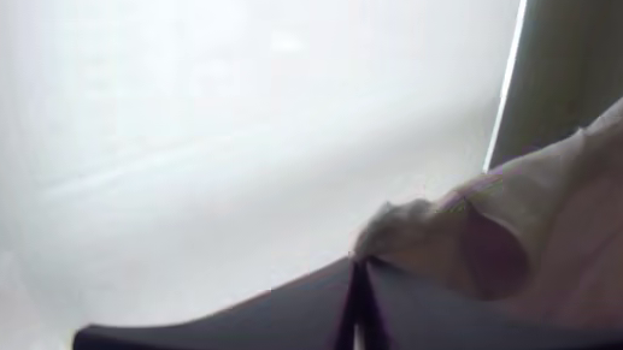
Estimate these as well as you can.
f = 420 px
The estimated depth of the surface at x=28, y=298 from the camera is 51 cm.
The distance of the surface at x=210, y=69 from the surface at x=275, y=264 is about 44 cm.
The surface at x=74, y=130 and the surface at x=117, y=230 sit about 17 cm from each other.
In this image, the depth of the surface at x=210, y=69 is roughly 59 cm.
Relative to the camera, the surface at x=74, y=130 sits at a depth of 49 cm.
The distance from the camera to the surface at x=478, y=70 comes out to 106 cm.
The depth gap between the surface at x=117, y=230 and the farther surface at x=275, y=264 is 27 cm.
